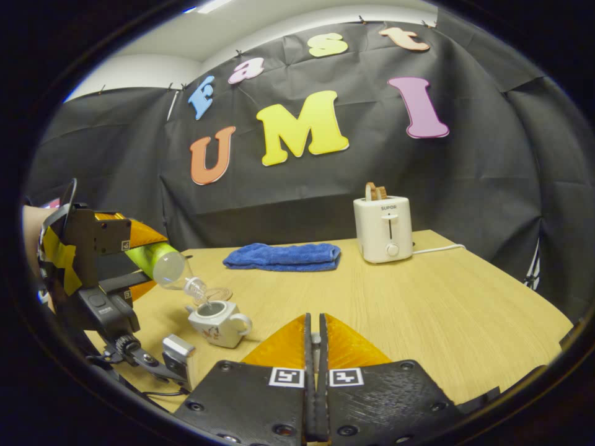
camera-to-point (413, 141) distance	54 cm
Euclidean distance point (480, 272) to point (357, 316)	28 cm
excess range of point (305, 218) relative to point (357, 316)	51 cm
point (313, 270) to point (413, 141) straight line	57 cm
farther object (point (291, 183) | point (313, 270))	point (291, 183)
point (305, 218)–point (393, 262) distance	41 cm
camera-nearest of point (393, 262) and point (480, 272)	point (480, 272)
